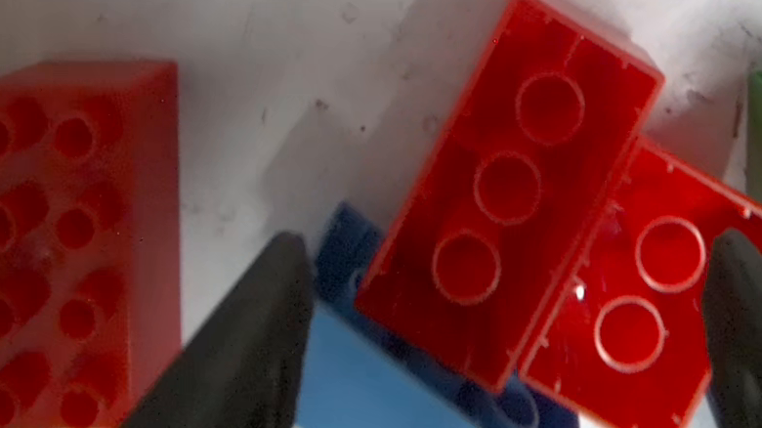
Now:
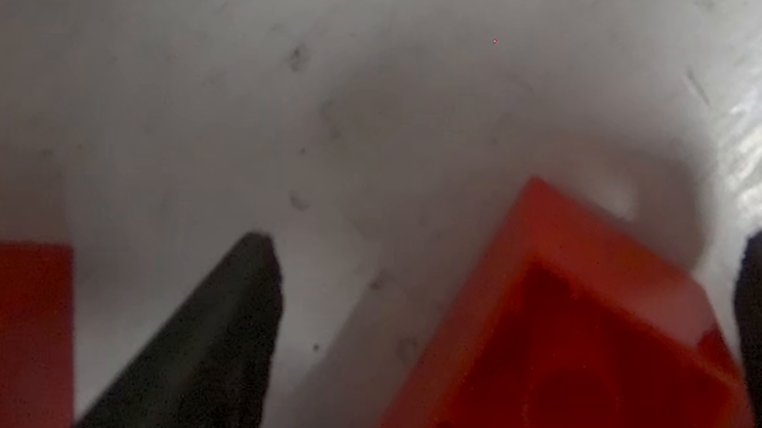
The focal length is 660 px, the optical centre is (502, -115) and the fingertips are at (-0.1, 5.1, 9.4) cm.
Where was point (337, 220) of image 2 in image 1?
[375, 28]
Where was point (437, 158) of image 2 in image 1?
out of view
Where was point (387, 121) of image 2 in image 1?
out of view
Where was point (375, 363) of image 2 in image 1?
[408, 135]
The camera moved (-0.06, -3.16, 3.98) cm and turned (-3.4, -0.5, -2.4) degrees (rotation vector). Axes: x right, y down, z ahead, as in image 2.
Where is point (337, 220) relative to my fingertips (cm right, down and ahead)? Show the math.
Same point in image 1: (375, 28)
Lens distortion: small
Corrected for the turn = (375, 28) rotated by (3.4, 0.5, 2.4) degrees = (377, -18)
Disparity in y = -18 - 220 = -238 px
Pixels from centre = -18 - (-115) = 97 px
Depth = (focal length * move down - pixels from centre * move ahead) / disparity = (660 * (-3.16) - 97 * 3.98) / (-238) = (-2085.6 - 386.06) / (-238) = -2471.66 / (-238) = 10.4 cm
Right of the camera ≈ -2.6 cm
Down from the camera ≈ 4.9 cm
From the fingertips = (right, down, depth) - fingertips = (-2.6, 4.9, 10.4) - (-0.1, 5.1, 9.4) = (-2.5, -0.2, 1.0) cm
Would closing now pinch that exact spot? maybe
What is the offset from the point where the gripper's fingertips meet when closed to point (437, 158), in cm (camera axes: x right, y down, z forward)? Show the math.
Same point in image 1: out of view, so can't triangulate
Depth by eye ≈ 10.7 cm
Right of the camera ≈ -1.1 cm
Down from the camera ≈ 4.1 cm
From the fingertips = (right, down, depth) - fingertips = (-1.1, 4.1, 10.7) - (-0.1, 5.1, 9.4) = (-1.0, -1.0, 1.3) cm
Would closing now pinch that exact spot? no
